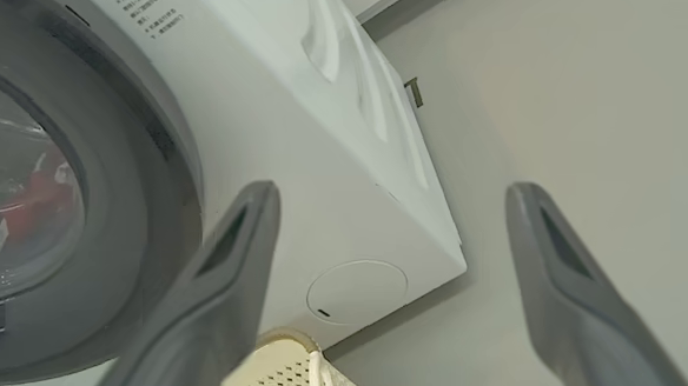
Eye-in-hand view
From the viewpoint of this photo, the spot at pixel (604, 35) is 74.5 centimeters away.
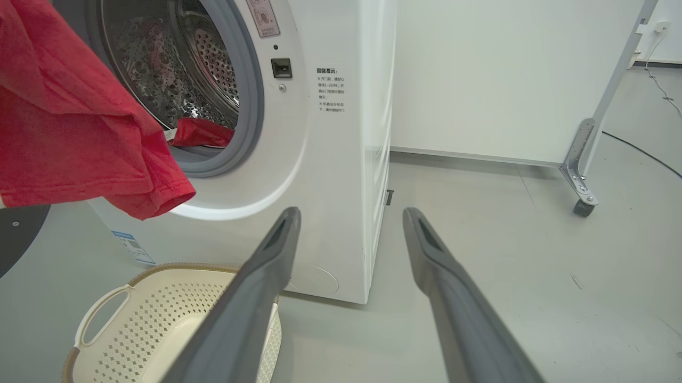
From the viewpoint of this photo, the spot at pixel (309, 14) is 22.9 centimeters away.
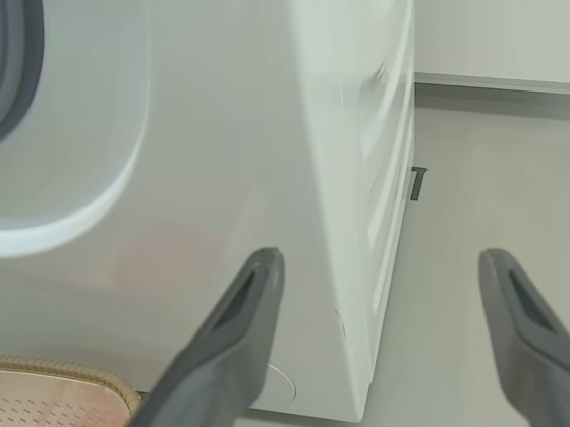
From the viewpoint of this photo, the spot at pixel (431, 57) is 77.8 centimeters away.
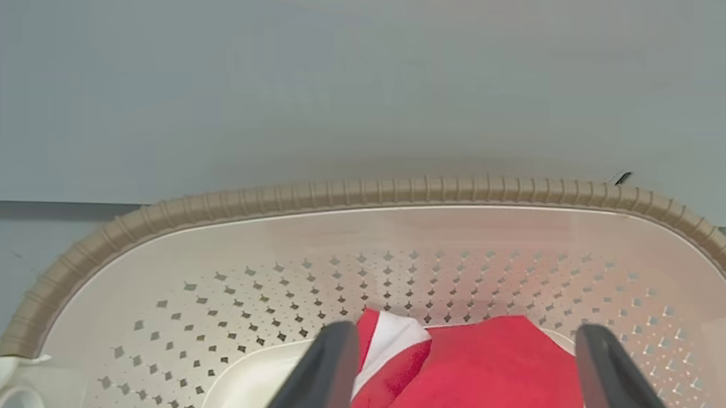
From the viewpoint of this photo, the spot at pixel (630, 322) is 24.6 centimeters away.
